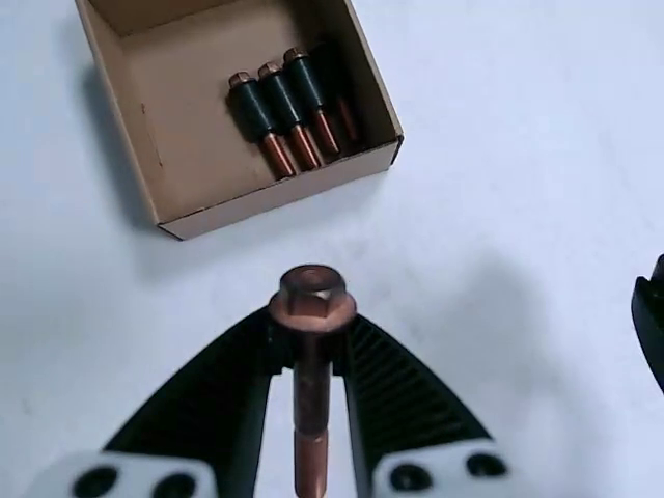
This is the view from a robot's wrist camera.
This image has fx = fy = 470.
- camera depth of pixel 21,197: 31.4cm.
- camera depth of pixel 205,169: 31.8cm.
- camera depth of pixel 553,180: 32.2cm.
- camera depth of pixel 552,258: 31.3cm.
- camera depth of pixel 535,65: 33.5cm.
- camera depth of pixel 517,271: 31.1cm.
